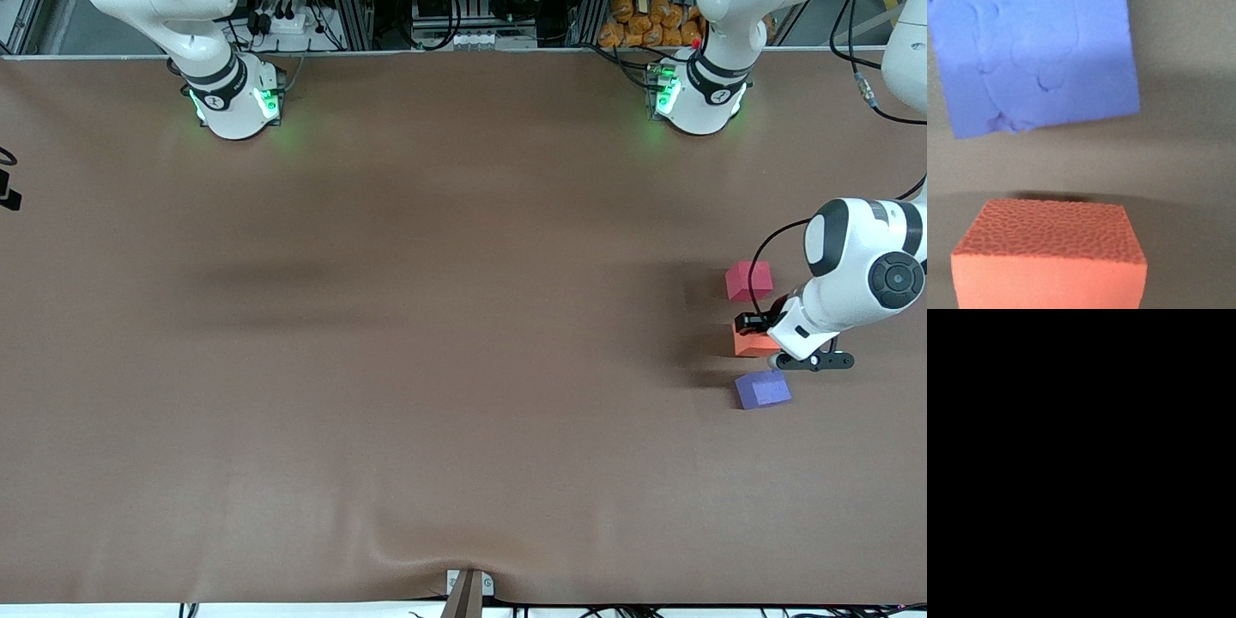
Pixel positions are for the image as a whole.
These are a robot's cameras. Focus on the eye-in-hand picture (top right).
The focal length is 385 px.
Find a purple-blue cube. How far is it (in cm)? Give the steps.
Pixel: (1027, 38)
Opposite edges: (932, 44), (1128, 20)
Size in the image = √((1128 - 932)² + (44 - 20)²) = 197 px
Actual size ≈ 6.0 cm
Distance from the camera = focal length · actual size / size in the image = 385 · 6.0 / 197 = 11.7 cm
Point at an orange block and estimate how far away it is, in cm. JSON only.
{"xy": [1047, 280], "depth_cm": 11.3}
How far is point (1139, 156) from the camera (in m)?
0.19
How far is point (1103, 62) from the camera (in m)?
0.12
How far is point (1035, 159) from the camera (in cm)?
18.7
